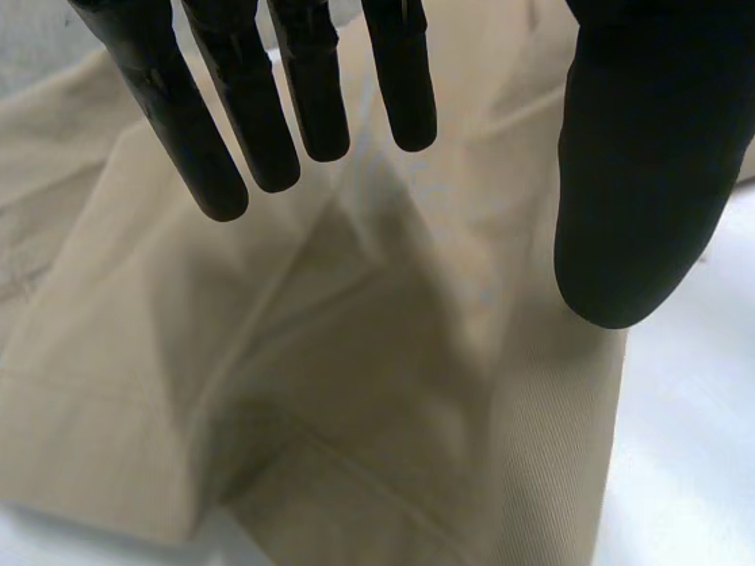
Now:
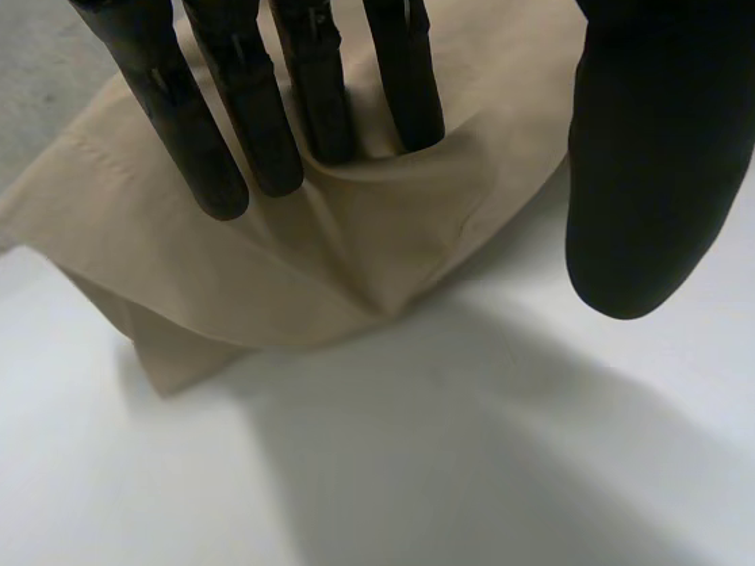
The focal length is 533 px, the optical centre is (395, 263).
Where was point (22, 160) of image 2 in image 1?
[35, 66]
